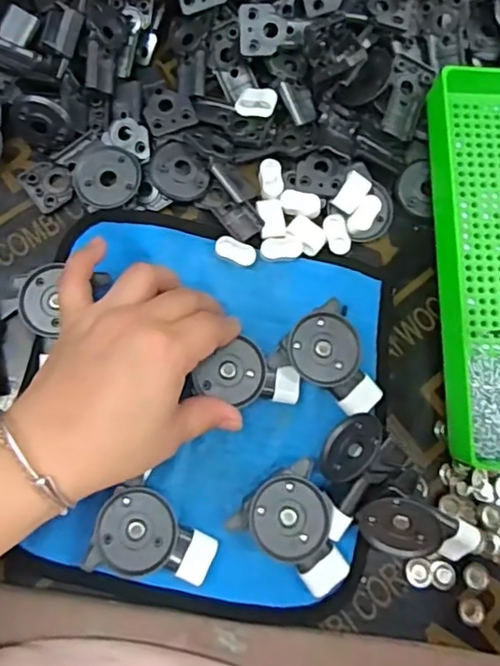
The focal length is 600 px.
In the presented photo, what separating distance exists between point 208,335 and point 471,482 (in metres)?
0.188

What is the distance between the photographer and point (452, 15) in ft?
1.311

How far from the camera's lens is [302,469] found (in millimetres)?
356

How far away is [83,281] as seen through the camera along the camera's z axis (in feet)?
1.028

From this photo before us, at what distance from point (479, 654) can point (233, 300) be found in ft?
0.785

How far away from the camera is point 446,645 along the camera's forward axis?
1.208 ft

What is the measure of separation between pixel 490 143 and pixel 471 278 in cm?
9.5

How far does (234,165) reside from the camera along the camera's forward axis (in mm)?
385

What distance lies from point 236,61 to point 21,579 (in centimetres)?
35.0

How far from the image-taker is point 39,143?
0.373 metres

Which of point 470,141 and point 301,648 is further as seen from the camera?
point 470,141

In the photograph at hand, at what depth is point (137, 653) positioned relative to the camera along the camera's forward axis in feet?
1.077

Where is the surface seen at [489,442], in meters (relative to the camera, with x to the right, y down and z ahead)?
(0.137, 0.061, 0.369)

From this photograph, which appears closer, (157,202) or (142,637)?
(142,637)

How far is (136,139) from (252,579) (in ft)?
0.896

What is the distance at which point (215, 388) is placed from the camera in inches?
13.73

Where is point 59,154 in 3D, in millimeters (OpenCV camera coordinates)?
(-126, -118, 374)

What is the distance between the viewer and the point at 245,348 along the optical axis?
1.162 ft

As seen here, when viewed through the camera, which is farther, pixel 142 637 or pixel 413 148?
pixel 413 148

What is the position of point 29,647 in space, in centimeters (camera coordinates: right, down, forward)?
(-11.8, 16.4, 33.4)

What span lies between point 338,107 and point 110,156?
0.159 meters
